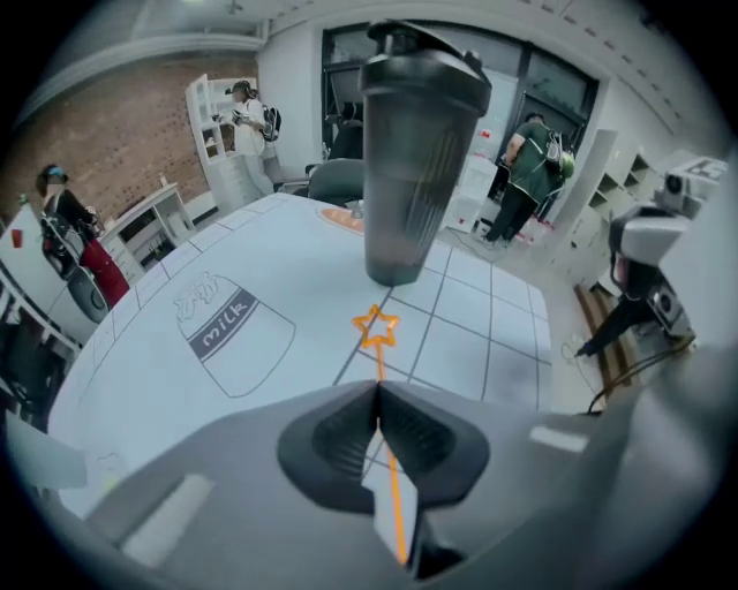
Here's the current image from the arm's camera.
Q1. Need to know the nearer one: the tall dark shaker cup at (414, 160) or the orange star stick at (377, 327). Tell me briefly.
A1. The tall dark shaker cup, it seems.

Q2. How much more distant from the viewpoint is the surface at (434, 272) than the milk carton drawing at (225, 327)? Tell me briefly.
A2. Roughly 0.073 metres.

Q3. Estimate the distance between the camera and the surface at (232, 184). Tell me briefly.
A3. Roughly 1.709 metres.

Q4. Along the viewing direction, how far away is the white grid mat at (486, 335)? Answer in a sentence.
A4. The camera is 0.164 metres from the white grid mat at (486, 335).

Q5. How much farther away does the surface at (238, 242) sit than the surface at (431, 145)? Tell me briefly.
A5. Approximately 0.151 metres.

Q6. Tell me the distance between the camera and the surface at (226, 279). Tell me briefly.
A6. 0.186 metres.

